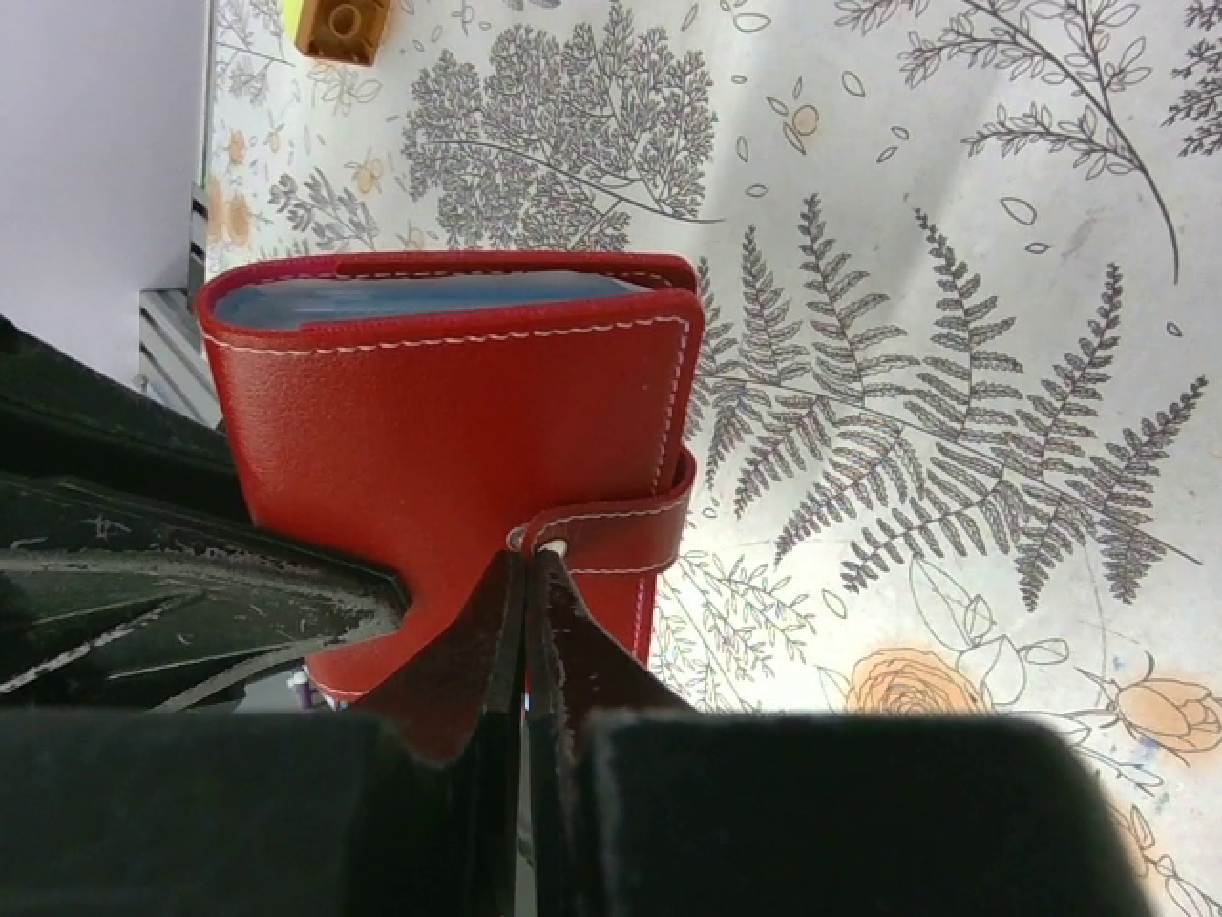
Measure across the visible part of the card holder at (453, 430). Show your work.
Actual size: about 7.3 cm
Opposite edges: (243, 488), (682, 431)
Size in pixels = sqrt((682 - 243)^2 + (488 - 431)^2) = 443 px
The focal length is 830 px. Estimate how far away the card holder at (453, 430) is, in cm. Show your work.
Depth = focal length * actual size / size in pixels = 830 * 7.3 / 443 = 13.7 cm
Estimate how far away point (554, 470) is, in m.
0.135
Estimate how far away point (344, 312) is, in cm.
11.7
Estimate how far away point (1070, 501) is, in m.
0.182
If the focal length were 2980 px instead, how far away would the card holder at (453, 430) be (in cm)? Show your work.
Depth = focal length * actual size / size in pixels = 2980 * 7.3 / 443 = 49.1 cm
